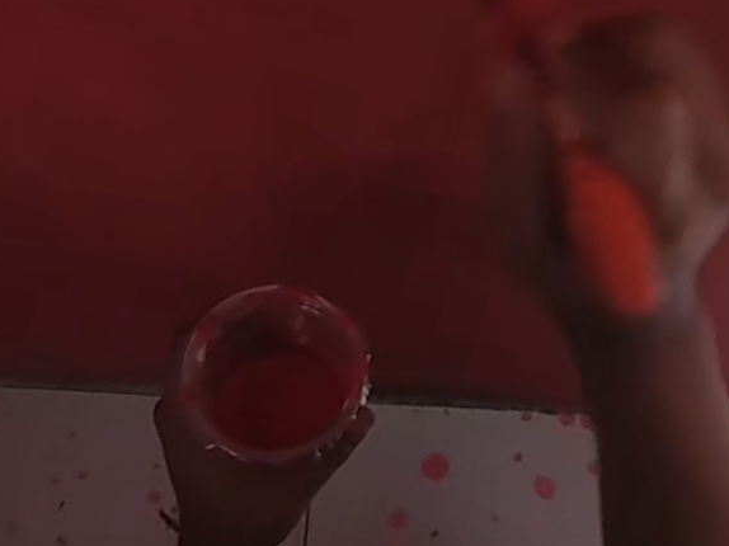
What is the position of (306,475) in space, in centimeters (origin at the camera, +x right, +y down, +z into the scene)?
(-2.9, 10.1, 40.8)

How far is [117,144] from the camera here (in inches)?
29.84

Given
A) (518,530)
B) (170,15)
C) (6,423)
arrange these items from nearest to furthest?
1. (170,15)
2. (518,530)
3. (6,423)

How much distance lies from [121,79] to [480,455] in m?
0.519

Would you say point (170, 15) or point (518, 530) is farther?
point (518, 530)

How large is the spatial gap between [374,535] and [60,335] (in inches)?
15.00

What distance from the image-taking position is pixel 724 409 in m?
0.324

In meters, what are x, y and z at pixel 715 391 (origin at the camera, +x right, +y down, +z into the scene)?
(0.138, 0.047, 0.322)

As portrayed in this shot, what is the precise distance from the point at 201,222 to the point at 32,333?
0.649 feet

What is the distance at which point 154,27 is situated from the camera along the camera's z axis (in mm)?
737

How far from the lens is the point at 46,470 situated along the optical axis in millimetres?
915

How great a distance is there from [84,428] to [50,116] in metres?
0.392

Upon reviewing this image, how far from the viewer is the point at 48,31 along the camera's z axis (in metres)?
0.653

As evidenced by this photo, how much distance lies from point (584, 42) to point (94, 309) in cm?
68.2

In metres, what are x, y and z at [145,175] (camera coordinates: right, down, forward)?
(-0.212, -0.094, 0.793)

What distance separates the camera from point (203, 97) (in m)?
0.805

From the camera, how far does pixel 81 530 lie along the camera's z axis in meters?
0.907

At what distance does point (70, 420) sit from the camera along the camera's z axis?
92.1cm

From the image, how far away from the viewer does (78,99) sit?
70.3cm

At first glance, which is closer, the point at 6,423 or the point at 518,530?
the point at 518,530

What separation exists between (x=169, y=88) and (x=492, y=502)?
52.8 centimetres

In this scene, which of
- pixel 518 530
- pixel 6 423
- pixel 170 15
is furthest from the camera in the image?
pixel 6 423
